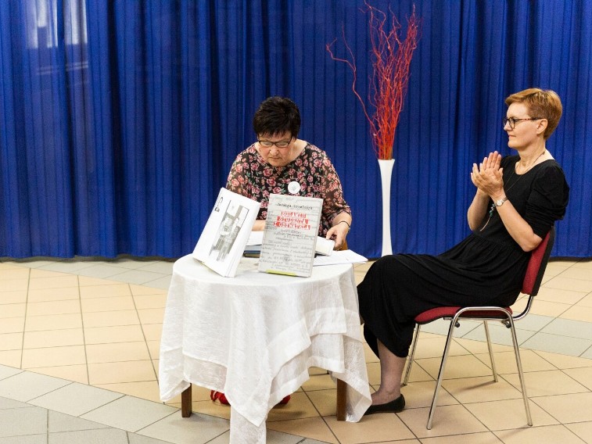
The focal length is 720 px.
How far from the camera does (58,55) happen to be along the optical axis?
516 centimetres

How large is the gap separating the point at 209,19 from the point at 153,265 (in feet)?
6.01

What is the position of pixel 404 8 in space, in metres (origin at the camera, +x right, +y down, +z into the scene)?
(0.78, -1.53, 5.15)

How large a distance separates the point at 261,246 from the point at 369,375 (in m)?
1.04

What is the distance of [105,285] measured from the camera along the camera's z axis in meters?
4.73

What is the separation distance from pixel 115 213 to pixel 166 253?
48 cm

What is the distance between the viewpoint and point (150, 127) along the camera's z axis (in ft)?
17.3

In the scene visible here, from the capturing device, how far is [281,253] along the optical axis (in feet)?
8.25

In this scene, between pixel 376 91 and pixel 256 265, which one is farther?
pixel 376 91

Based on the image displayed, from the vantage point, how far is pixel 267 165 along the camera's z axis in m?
3.06

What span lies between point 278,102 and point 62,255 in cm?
313

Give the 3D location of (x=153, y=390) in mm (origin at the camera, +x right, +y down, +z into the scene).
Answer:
(-607, 719, 3076)

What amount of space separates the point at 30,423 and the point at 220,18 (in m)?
3.29

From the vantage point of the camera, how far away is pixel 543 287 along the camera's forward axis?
4.75 m

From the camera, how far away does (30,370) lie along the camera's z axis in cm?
328

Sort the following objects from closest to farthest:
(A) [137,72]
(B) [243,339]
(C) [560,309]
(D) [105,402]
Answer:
(B) [243,339]
(D) [105,402]
(C) [560,309]
(A) [137,72]

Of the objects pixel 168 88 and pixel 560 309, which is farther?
pixel 168 88

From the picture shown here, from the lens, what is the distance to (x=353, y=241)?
5.47 metres

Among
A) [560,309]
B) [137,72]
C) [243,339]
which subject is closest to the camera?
[243,339]

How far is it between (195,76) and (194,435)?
3158 millimetres

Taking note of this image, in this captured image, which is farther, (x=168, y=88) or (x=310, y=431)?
(x=168, y=88)

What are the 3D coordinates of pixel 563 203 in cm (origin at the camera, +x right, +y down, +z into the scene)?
(99, -7, 267)

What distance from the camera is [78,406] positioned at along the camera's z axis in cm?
289
